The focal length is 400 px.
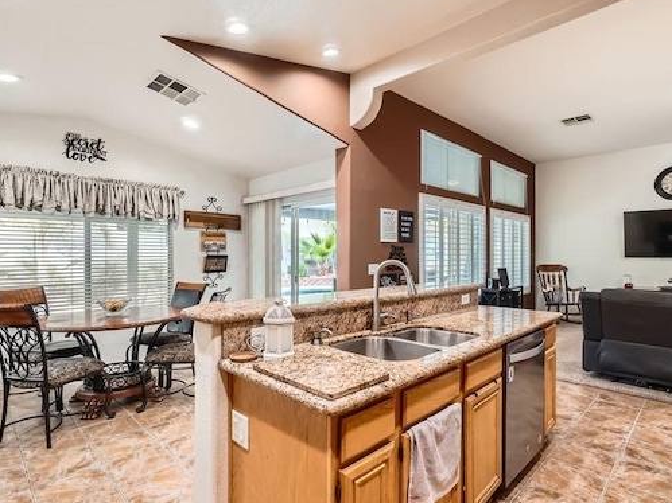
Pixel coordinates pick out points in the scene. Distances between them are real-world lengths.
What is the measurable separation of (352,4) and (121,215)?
12.1 feet

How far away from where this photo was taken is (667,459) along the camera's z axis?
241cm

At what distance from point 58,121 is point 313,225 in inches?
120

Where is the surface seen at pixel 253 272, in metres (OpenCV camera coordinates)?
(-1.20, 0.31, 6.02)

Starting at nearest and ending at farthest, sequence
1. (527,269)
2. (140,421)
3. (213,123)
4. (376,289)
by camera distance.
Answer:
1. (376,289)
2. (140,421)
3. (213,123)
4. (527,269)

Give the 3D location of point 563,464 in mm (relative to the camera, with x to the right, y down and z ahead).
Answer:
(1428, 1336, 2410)

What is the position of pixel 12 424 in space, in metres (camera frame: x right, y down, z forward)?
(-2.43, 1.31, 3.21)

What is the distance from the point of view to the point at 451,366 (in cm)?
163

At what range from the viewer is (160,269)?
530cm

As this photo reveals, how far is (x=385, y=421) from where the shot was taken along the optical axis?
1350 millimetres

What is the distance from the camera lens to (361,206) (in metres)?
3.93

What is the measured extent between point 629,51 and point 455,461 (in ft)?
12.0

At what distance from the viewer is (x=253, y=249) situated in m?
5.99

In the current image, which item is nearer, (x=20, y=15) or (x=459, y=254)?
(x=20, y=15)

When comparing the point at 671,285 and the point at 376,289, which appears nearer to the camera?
the point at 376,289

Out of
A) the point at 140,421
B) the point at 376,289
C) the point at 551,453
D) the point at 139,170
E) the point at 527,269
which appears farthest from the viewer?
the point at 527,269

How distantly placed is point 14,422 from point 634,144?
8266 millimetres

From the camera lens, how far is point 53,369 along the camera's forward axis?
3108mm

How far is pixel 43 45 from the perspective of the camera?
2964 mm

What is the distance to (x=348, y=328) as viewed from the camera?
209 cm

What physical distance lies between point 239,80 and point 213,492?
2.82 meters

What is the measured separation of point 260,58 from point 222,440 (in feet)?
9.43

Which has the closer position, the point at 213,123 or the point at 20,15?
the point at 20,15
